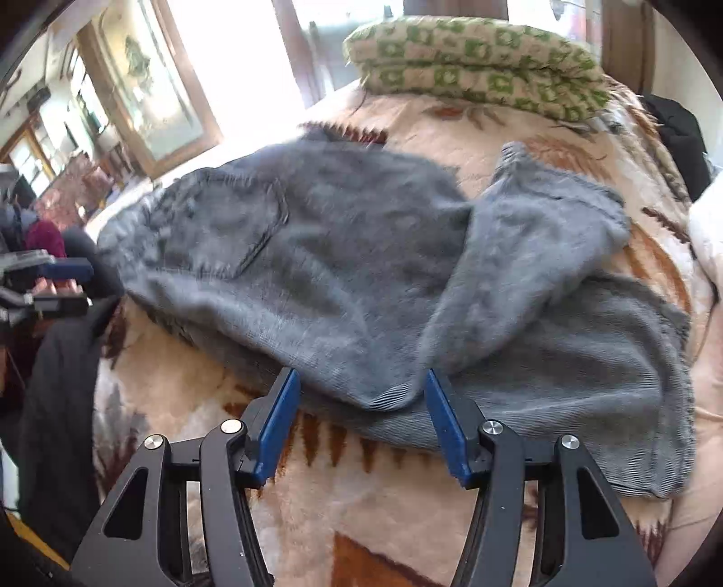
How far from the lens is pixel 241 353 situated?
161 mm

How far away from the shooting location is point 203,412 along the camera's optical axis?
0.522 feet

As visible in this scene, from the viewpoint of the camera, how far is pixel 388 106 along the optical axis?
14.02 inches

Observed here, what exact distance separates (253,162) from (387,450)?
288 millimetres

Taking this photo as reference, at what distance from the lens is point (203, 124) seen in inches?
57.36

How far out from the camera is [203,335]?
0.172 meters

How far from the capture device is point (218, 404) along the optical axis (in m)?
0.161

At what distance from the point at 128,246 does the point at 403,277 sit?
0.273 metres

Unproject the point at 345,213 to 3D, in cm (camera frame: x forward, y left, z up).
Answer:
(19.3, 1.0, 6.4)

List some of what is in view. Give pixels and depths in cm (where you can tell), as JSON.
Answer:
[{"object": "green-and-cream patterned cushion", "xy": [475, 59]}, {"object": "plush blanket", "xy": [362, 506], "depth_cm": 12.1}]

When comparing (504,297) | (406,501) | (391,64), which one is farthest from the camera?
(391,64)

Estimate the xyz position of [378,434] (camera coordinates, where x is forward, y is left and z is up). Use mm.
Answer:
(130, -10, -68)

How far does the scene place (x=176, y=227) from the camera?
0.221 meters

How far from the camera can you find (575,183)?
0.204 metres

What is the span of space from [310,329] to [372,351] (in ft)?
0.126

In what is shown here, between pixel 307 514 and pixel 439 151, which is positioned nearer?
pixel 307 514

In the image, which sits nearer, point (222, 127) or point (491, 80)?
point (491, 80)

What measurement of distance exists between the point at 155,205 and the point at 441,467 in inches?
14.97
